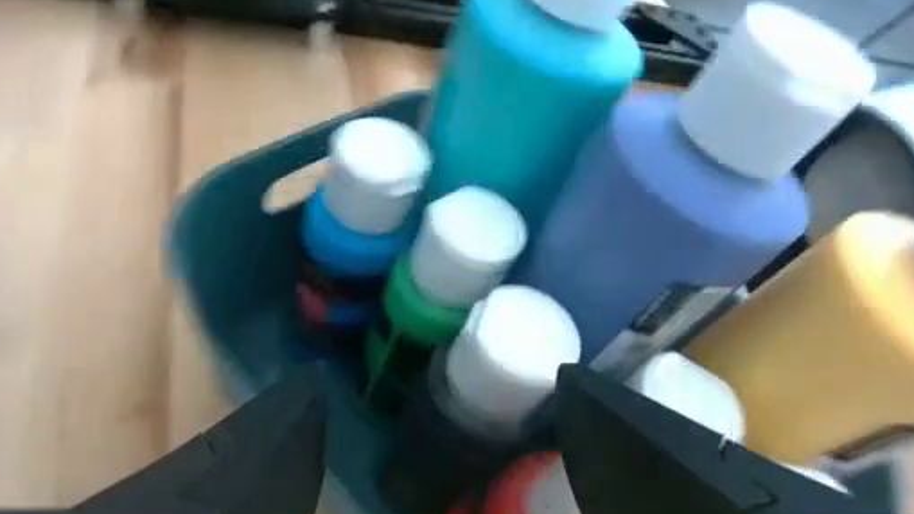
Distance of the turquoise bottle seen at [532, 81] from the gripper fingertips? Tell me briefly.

Estimated at 88 millimeters.

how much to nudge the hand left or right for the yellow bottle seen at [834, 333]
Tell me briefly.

About 83 millimeters to the right, I think.

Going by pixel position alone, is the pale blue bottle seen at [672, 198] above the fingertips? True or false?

True.

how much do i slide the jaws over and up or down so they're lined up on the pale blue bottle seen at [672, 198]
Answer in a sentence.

Correction is 45 millimeters to the right and 37 millimeters up.

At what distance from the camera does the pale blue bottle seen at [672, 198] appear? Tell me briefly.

116 millimeters.

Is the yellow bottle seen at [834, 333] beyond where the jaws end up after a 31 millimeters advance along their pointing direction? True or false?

False.

